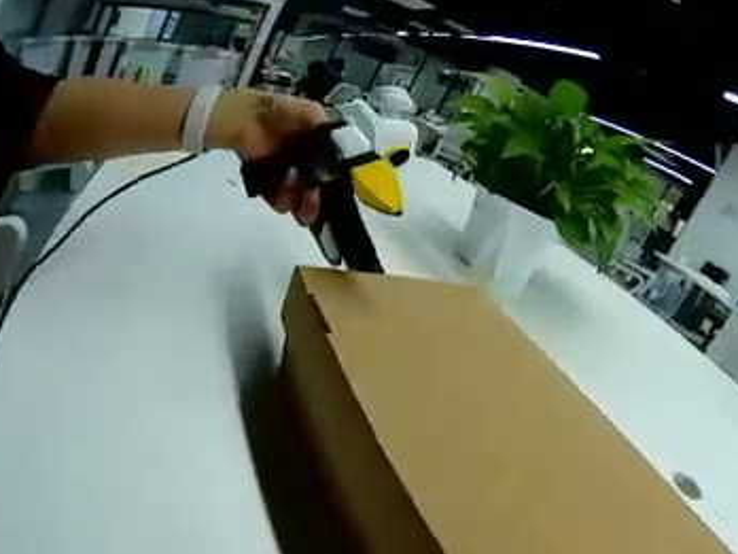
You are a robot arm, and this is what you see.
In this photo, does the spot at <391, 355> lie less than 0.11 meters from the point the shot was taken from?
No.

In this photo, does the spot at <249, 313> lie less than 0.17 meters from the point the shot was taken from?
No.

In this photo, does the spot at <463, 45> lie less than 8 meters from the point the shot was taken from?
Yes.

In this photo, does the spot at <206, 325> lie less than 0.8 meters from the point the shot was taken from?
Yes.

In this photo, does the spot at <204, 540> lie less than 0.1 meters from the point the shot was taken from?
No.

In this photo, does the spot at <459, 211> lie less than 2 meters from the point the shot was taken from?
Yes.

